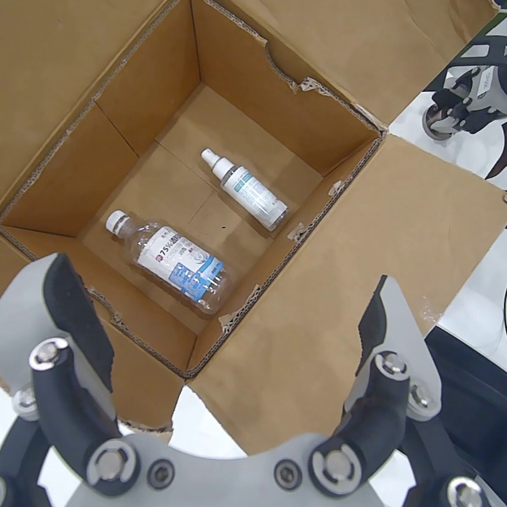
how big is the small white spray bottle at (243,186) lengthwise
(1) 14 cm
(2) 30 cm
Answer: 1
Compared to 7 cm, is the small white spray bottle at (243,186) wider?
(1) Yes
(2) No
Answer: 2
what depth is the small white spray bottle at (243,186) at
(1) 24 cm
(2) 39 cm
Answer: 2
